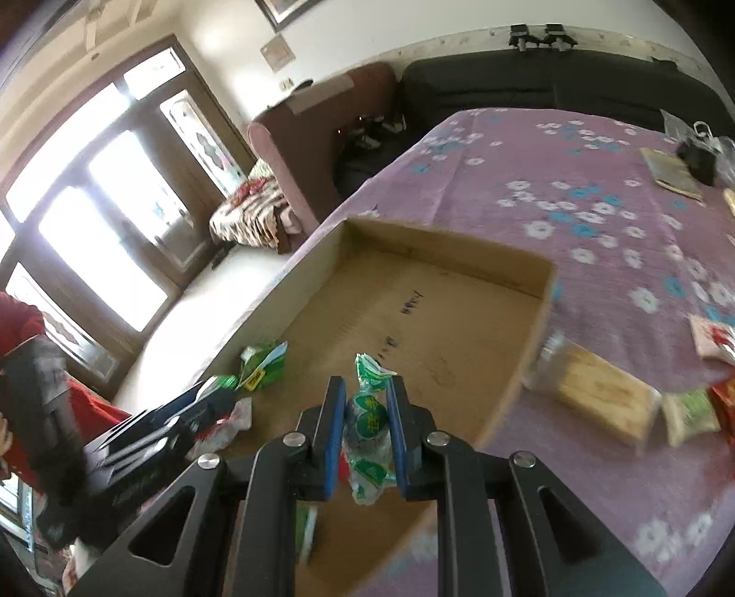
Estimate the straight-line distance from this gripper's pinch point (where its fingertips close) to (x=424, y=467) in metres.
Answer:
0.06

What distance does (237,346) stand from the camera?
9.21 inches

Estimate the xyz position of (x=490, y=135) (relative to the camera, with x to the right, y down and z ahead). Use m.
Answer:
(0.203, -0.287, 0.363)

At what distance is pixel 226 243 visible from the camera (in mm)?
2488

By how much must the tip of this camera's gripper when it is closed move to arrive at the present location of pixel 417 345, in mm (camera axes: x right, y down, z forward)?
(35, -12, 65)

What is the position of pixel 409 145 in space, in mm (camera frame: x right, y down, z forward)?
(204, -795, 1183)

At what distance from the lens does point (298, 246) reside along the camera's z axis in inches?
64.65

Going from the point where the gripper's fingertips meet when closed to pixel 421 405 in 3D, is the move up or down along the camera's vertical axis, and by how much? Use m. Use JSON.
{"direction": "down", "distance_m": 0.022}

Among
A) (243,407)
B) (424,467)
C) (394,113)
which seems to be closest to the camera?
(424,467)

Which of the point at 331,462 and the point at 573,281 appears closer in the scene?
the point at 331,462

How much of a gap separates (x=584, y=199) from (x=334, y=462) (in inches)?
12.43

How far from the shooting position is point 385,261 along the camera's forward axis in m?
0.26

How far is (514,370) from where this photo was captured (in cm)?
15.7

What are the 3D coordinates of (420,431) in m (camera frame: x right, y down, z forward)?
(0.017, 0.039, 0.085)

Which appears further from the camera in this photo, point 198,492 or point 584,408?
point 584,408

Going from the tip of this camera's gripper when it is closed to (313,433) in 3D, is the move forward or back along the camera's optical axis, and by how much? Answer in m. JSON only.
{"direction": "back", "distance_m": 0.044}

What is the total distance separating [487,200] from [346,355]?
215 millimetres

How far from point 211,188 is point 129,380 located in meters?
2.17

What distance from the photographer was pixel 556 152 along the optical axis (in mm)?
276

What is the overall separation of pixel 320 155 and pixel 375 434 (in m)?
1.32

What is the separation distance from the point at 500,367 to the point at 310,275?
0.19m

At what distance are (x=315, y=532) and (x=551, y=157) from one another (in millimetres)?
461

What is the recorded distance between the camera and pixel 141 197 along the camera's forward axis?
194.6 centimetres

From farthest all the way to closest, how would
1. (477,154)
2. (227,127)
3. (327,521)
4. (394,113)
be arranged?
(227,127)
(394,113)
(477,154)
(327,521)

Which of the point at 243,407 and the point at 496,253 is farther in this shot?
the point at 243,407

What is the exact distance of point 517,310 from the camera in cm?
17.9

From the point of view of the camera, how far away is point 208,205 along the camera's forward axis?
250.4cm
